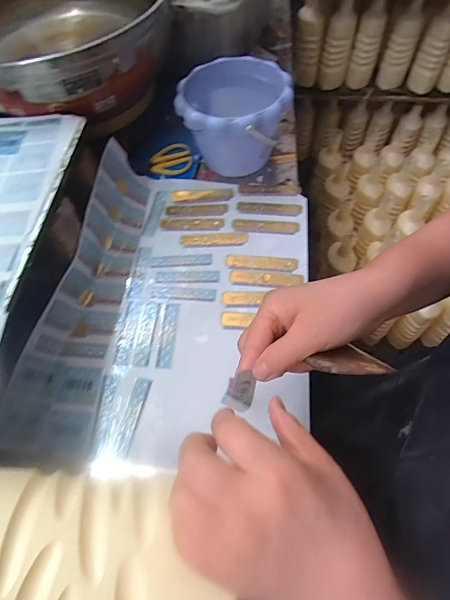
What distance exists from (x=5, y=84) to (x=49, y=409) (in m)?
0.374

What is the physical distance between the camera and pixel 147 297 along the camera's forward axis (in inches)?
18.30

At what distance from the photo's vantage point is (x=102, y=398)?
1.318ft

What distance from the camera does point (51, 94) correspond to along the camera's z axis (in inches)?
16.97

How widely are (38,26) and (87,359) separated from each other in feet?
1.564

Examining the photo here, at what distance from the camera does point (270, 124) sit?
1.558 feet

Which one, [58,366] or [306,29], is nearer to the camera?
[58,366]

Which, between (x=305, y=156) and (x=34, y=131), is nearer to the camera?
(x=34, y=131)

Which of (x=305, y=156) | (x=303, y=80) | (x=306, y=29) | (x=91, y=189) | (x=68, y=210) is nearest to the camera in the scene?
(x=68, y=210)

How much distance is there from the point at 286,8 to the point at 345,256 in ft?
1.871

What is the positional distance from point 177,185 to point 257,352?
355 millimetres

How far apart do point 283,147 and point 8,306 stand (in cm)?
46.5

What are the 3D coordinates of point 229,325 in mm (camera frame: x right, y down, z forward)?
(5, 31, 433)

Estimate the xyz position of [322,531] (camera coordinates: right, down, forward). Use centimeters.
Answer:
(5.3, 12.4, 19.6)

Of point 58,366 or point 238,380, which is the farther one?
point 58,366

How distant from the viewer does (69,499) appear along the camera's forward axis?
9.22 inches

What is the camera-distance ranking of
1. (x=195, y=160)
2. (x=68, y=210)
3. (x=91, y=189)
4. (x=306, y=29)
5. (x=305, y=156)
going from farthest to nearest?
1. (x=305, y=156)
2. (x=306, y=29)
3. (x=195, y=160)
4. (x=91, y=189)
5. (x=68, y=210)

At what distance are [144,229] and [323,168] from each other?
79.6 cm

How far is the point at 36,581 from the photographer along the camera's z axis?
0.202 meters

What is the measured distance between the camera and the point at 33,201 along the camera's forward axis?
0.381 metres

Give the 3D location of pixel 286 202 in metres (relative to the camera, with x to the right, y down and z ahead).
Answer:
(0.090, -0.141, 0.530)

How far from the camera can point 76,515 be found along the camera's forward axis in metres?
0.226

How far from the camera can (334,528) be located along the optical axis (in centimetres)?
19.7
